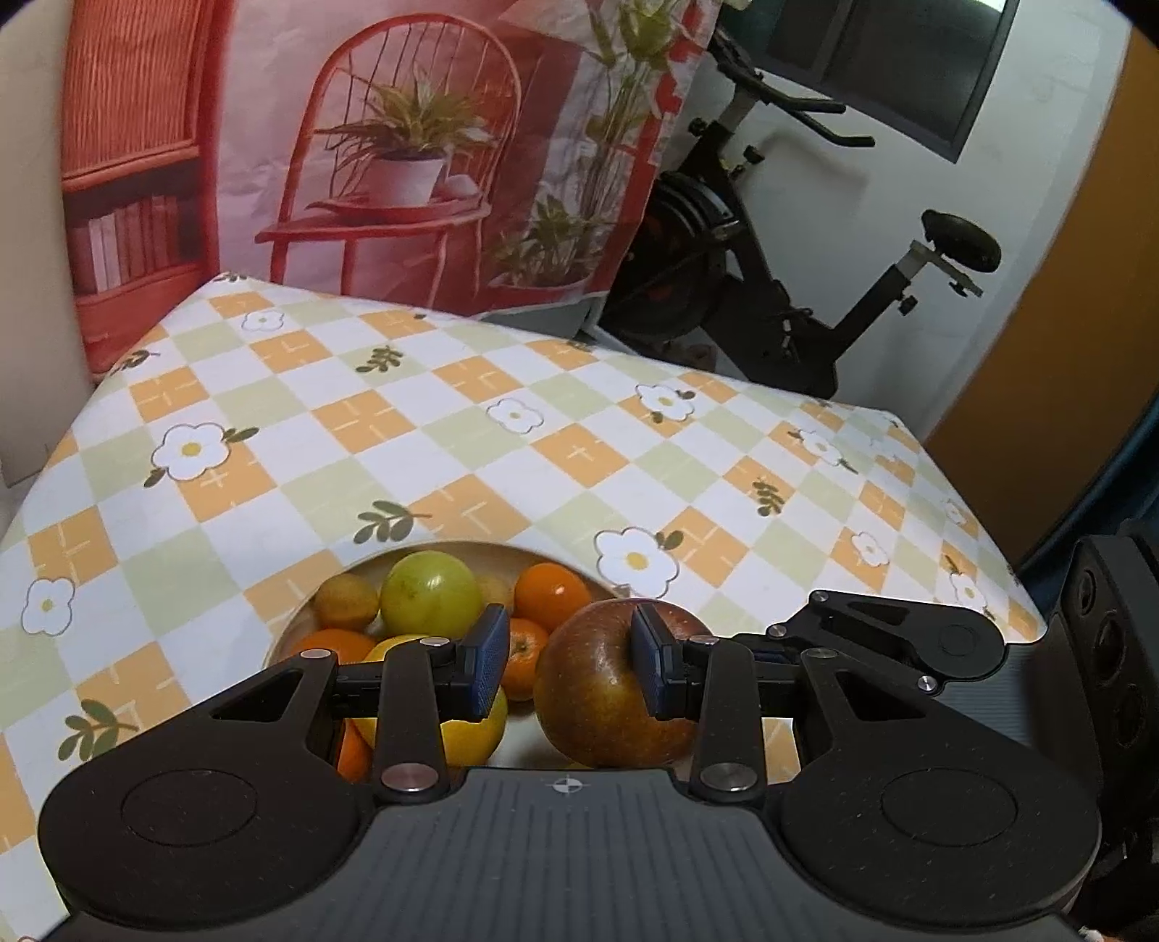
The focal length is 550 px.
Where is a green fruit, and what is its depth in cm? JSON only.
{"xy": [432, 593], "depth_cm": 22.6}
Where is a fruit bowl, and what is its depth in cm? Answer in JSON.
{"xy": [525, 747], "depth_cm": 22.7}
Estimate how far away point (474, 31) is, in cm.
60.5
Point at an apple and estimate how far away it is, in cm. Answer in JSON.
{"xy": [589, 701], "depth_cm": 14.8}
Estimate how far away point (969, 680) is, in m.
0.15
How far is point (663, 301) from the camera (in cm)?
142.4
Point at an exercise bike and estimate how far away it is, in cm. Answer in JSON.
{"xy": [674, 285], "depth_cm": 138.7}
